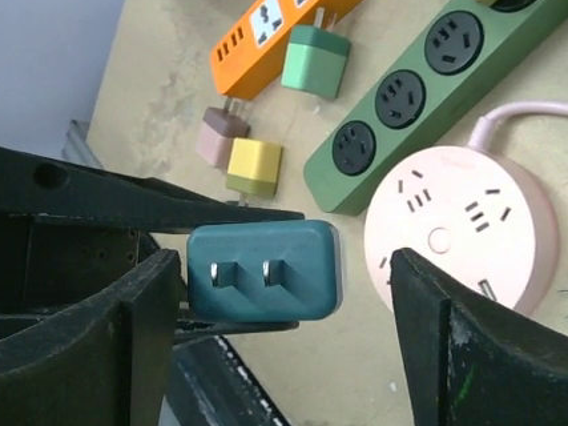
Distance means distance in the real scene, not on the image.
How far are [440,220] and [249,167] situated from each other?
18.4 cm

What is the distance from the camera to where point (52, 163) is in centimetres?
15.7

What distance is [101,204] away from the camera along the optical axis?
0.523ft

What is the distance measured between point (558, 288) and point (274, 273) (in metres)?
0.207

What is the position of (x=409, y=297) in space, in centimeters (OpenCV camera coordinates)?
(3.0, 2.0, 12.6)

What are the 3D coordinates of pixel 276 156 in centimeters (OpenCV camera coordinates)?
(-0.6, -4.7, 43.3)

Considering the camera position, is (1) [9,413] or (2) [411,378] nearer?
(1) [9,413]

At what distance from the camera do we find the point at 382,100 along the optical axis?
0.325 m

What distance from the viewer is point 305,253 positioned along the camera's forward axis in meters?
0.131

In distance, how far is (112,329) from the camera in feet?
0.305

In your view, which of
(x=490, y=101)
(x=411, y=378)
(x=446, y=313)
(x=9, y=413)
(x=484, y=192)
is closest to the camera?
(x=9, y=413)

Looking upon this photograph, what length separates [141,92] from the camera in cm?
63.7

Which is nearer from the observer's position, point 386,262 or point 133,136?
point 386,262

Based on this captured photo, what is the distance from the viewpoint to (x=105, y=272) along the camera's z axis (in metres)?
0.170

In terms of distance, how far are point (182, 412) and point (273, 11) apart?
385 mm

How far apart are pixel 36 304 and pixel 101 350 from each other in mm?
80

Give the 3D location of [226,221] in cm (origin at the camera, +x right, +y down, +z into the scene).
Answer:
(-1.8, 0.3, 17.0)

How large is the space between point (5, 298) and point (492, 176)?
230mm

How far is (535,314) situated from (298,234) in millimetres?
206

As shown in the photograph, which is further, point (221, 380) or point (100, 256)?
point (221, 380)

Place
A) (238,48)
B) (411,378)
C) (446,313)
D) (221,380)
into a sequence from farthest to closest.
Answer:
(221,380) > (238,48) > (411,378) > (446,313)

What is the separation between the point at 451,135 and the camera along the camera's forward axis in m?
0.322

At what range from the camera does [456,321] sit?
0.304ft
